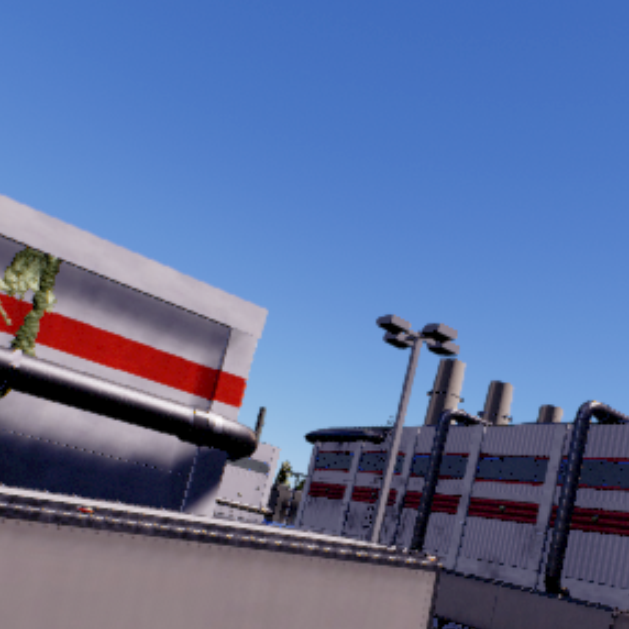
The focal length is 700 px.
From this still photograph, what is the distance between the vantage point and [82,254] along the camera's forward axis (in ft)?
72.4

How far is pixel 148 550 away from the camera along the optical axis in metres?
7.45

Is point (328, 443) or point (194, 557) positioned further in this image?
point (328, 443)

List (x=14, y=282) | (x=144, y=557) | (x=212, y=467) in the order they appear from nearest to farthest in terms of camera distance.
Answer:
(x=144, y=557)
(x=14, y=282)
(x=212, y=467)

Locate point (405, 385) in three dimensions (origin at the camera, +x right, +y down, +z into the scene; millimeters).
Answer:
(2477, 1987, 18693)

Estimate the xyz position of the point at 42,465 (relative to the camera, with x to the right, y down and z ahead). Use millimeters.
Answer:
(-7519, 4429, 20677)

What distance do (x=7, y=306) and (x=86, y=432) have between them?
3904mm

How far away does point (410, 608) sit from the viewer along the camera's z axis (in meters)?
8.93

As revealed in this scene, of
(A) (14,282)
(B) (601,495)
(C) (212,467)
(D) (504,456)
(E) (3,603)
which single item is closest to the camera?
(E) (3,603)

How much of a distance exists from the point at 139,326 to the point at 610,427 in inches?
1216

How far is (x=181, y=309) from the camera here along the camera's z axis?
76.9ft

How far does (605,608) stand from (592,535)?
1178cm

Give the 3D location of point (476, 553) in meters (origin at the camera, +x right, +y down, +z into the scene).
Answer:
(11.49, 17.03, 46.98)

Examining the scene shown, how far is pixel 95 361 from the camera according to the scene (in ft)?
71.9

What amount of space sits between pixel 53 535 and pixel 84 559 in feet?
1.26

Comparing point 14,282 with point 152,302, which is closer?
point 14,282

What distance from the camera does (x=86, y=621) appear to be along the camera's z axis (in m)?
7.03

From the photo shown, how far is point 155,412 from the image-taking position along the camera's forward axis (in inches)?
825

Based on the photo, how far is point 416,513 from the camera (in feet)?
178

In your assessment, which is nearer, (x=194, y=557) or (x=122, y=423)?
(x=194, y=557)

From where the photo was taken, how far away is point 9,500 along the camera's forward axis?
22.9 feet

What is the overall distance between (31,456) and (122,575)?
47.8 ft

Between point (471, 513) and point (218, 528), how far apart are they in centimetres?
4463
